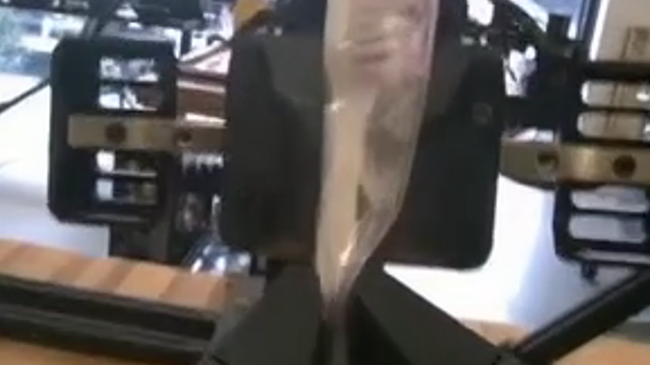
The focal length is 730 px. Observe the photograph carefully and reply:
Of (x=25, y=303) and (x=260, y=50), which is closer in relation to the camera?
(x=260, y=50)

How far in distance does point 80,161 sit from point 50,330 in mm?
409

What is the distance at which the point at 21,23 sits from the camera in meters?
4.032

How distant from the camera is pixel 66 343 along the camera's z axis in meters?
0.574

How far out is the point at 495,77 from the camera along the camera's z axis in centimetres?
18.7

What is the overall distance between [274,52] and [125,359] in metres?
0.447

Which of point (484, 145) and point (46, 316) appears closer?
point (484, 145)

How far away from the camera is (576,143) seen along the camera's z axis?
20.5cm

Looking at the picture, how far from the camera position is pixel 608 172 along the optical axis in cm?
20.2

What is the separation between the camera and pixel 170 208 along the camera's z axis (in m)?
0.217

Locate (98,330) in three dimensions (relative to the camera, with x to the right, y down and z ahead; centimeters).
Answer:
(-18.3, 11.9, 58.0)

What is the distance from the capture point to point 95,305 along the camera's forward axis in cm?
61.4

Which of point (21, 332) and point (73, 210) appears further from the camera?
point (21, 332)

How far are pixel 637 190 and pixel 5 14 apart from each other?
437.0cm

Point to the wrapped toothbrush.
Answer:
(332,282)

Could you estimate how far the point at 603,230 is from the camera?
0.693 feet

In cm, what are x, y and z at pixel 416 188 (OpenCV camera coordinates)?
(2.3, 0.1, 18.8)

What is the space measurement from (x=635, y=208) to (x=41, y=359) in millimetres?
479
